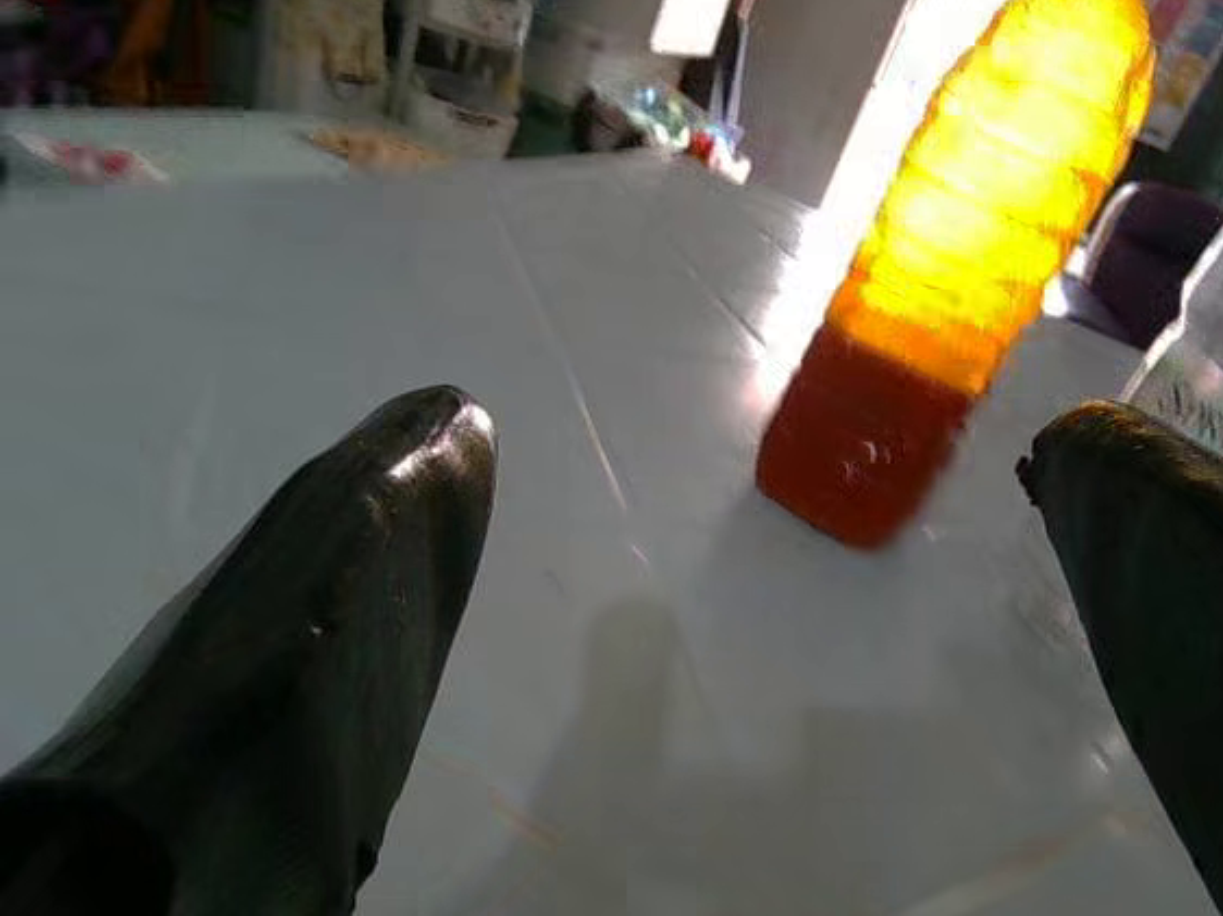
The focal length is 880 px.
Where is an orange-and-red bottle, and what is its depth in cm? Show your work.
Pixel: (958, 288)
Edges: (889, 187), (1050, 277)
Size in pixels = sqrt((1050 - 889)^2 + (277 - 187)^2) = 184 px
Physical size ≈ 5.3 cm
Distance = focal length * physical size / size in pixels = 880 * 5.3 / 184 = 25.3 cm
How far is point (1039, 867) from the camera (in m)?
0.187
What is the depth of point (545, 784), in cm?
16.2
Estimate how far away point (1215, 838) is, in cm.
7.2
